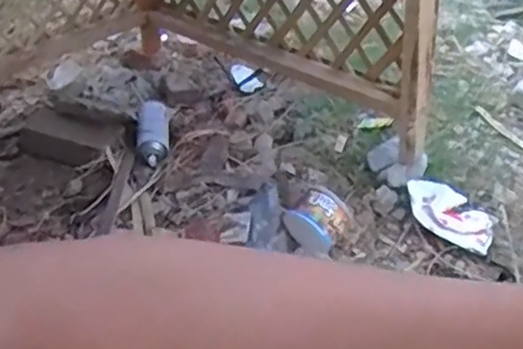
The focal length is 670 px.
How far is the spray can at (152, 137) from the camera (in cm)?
138.7
